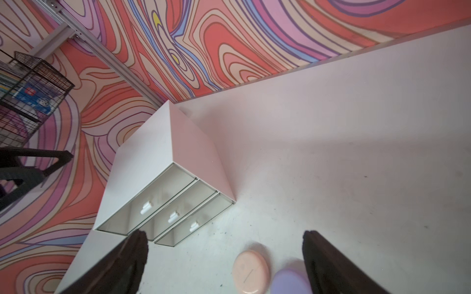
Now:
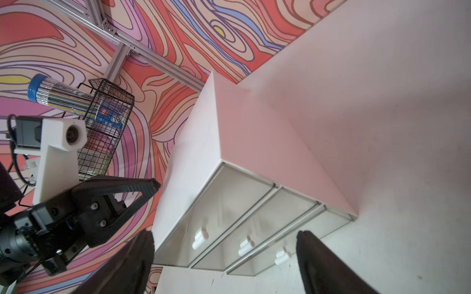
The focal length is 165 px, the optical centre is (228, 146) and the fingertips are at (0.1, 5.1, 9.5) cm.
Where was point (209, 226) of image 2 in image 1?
[153, 201]
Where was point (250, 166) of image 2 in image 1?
[188, 167]
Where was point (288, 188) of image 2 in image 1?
[203, 180]
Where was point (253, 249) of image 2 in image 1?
[178, 221]
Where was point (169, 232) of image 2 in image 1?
[125, 203]
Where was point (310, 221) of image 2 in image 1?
[211, 202]
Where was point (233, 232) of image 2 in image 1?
[167, 207]
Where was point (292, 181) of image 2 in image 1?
[205, 179]
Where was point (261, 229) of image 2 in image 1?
[184, 206]
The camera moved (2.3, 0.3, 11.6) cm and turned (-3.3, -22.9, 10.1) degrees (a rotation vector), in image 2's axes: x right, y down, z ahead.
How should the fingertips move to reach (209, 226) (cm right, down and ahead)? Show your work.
In image 1: (153, 201)
Lens distortion: small
Without the rotation = (153, 201) rotated by (3.3, 22.9, -10.1) degrees = (233, 192)
Shift in y = 192 - 226 = -34 px
Pixels from centre = 192 - 146 = 46 px
Depth = (focal length · move down - pixels from centre · move ahead) / shift = (165 · 0.3 - 46 · 11.6) / (-34) = (49.5 - 533.6) / (-34) = -484.1 / (-34) = 14.2 cm
Right of the camera ≈ -1.6 cm
Down from the camera ≈ 6.4 cm
Offset = (right, down, depth) - fingertips = (-1.6, 6.4, 14.2) - (0.1, 5.1, 9.5) = (-1.7, 1.3, 4.7) cm
Is that point where the fingertips would close? no
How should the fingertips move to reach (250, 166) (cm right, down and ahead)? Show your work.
In image 1: (188, 167)
Lens distortion: small
Without the rotation = (188, 167) rotated by (3.3, 22.9, -10.1) degrees = (258, 158)
Shift in x = 258 - 250 = 8 px, too small to triangulate
Depth ≈ 10.5 cm
Right of the camera = (x - centre x) · depth / focal length = (250 - 228) · 10.5 / 165 = 1.4 cm
Down from the camera = (y - centre y) · depth / focal length = (166 - 146) · 10.5 / 165 = 1.3 cm
Offset = (right, down, depth) - fingertips = (1.4, 1.3, 10.5) - (0.1, 5.1, 9.5) = (1.3, -3.8, 1.0) cm
Is that point where the fingertips would close? no
